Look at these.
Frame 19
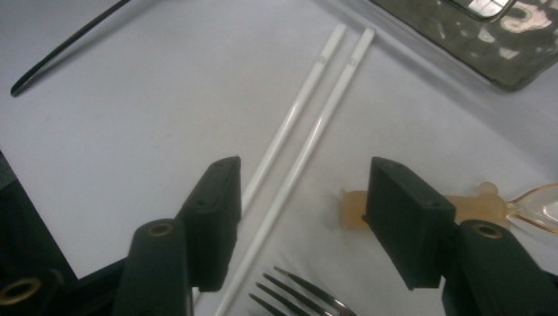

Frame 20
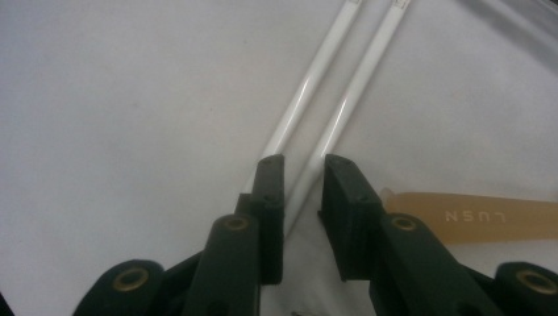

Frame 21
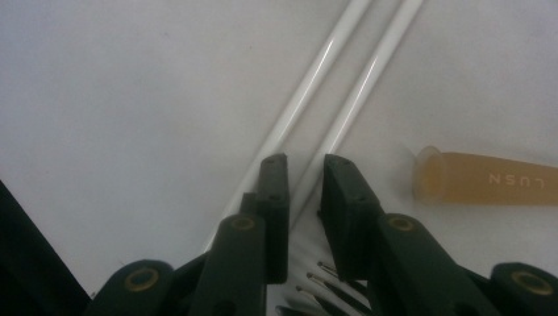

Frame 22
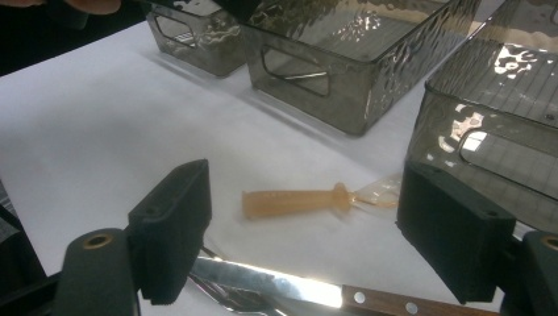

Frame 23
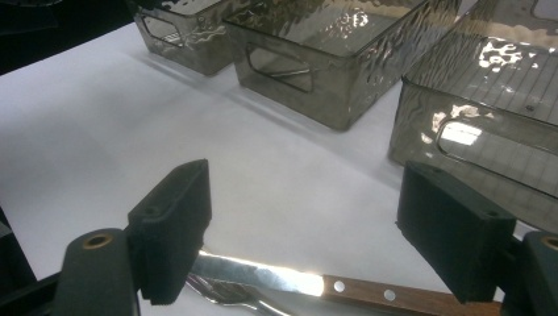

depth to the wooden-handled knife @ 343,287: 6.3 in.
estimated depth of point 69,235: 8.8 in.
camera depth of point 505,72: 12.0 in.
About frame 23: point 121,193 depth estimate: 9.7 in.
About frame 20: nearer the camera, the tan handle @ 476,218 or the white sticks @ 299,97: The tan handle.
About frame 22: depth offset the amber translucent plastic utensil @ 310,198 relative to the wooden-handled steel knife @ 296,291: 1.9 in.
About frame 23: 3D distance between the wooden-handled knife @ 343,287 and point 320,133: 5.8 in.
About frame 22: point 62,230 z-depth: 8.9 in.
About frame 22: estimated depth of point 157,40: 16.0 in.
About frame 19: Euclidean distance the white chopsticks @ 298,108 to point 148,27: 5.2 in.
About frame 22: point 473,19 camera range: 13.8 in.
